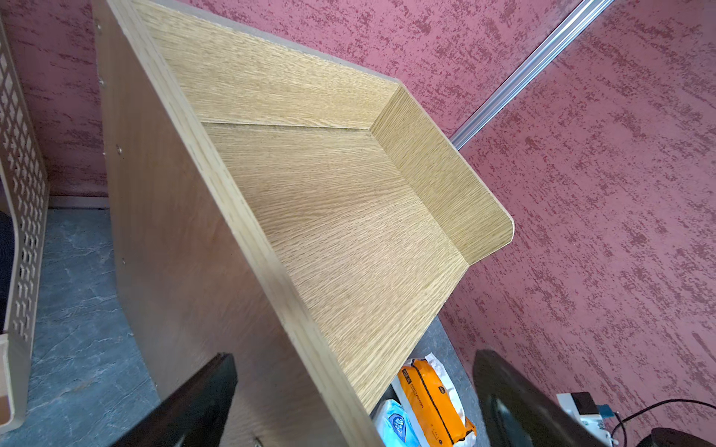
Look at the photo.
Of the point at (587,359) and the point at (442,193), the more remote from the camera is the point at (587,359).
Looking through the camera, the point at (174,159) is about 11 centimeters away.
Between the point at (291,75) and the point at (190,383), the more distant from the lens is the point at (291,75).
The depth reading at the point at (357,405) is 8 centimeters.
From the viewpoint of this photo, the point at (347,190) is 27 centimeters away.
